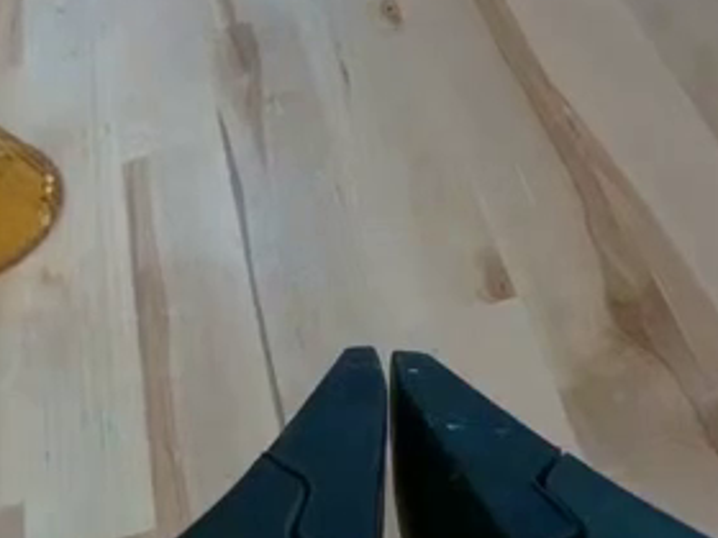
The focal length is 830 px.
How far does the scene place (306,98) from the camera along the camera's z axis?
34.7 cm

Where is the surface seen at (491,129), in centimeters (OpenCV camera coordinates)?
(5.0, -5.4, 32.3)

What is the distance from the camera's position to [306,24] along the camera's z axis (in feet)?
1.220

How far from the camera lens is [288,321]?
291mm

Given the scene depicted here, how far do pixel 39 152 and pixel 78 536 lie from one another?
0.532ft

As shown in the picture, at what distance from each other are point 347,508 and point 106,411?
234mm

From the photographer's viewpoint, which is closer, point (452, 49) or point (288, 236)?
point (288, 236)

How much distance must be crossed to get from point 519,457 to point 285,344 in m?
0.213

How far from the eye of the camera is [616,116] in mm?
317

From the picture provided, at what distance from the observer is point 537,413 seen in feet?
0.854

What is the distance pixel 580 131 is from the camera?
0.316 metres

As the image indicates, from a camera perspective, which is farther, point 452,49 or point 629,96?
point 452,49

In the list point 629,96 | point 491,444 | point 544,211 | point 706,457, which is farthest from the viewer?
point 629,96

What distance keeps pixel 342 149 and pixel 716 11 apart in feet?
0.526

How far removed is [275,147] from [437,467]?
265mm

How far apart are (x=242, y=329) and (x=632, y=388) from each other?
129mm

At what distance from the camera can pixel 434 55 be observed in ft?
1.144

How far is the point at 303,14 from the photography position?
37.5cm

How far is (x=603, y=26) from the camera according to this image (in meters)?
0.343

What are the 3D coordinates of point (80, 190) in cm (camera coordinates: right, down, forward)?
(-11.5, -3.2, 33.9)

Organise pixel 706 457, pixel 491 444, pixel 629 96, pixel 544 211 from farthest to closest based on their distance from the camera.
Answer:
pixel 629 96
pixel 544 211
pixel 706 457
pixel 491 444

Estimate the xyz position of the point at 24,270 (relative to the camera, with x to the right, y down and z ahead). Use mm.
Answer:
(-131, 0, 321)

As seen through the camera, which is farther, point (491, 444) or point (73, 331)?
point (73, 331)
